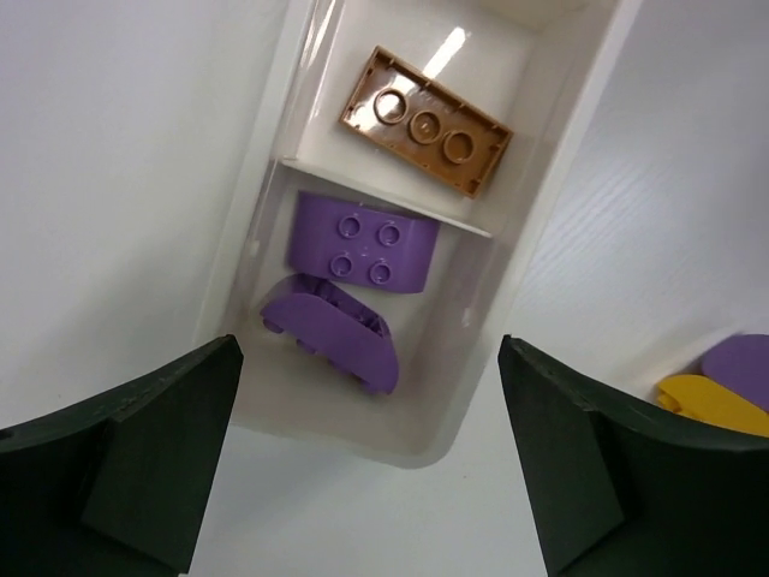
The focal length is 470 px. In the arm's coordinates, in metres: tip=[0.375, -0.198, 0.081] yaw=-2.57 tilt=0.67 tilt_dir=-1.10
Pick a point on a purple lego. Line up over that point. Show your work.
Purple lego: pixel (345, 241)
Where the gripper would land: (362, 306)
Error right in the picture ≈ -0.006 m
Error up in the picture ≈ 0.029 m
Picture right, in the arm's axes = (cos(yaw), sin(yaw)) = (cos(-2.57), sin(-2.57)) = (-0.841, -0.541)
Picture up, in the arm's axes = (-sin(yaw), cos(yaw)) = (0.541, -0.841)
Move = error right × picture right + error up × picture up = -0.006 × (-0.841, -0.541) + 0.029 × (0.541, -0.841) = (0.021, -0.021) m
New position = tip + move = (0.375, -0.198) + (0.021, -0.021) = (0.396, -0.219) m
Length of the move = √(0.021² + (-0.021)²) = 0.030 m
Already lined up (within 0.02 m)? 0.030 ≥ 0.02, so no
